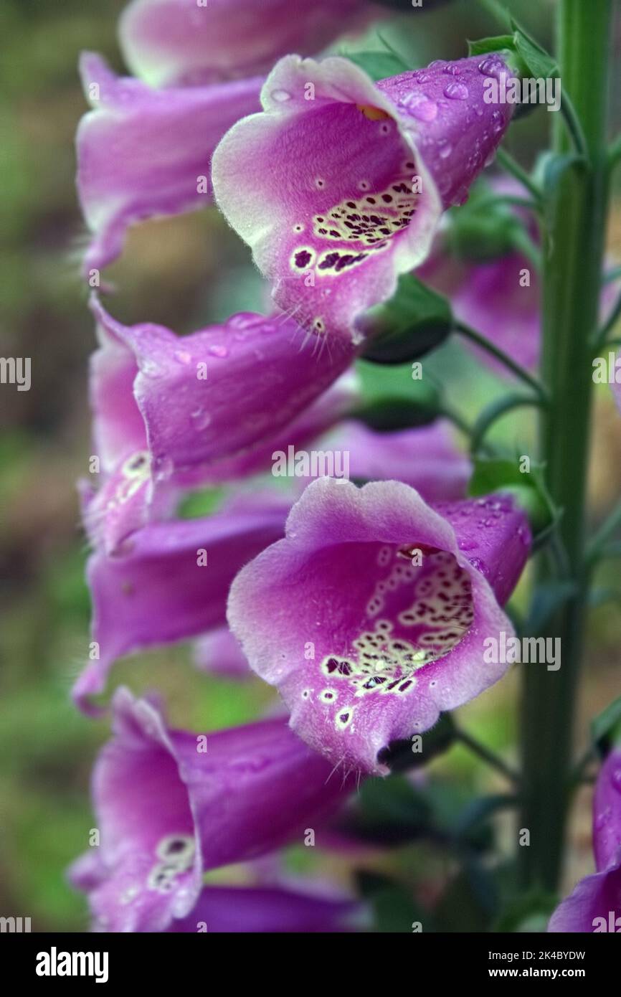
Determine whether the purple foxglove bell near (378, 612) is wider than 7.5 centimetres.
no

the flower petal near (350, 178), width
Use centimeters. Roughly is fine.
around 4 centimetres

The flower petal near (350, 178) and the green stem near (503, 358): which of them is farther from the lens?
the green stem

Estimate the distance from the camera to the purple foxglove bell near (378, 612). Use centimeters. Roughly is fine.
around 22 centimetres

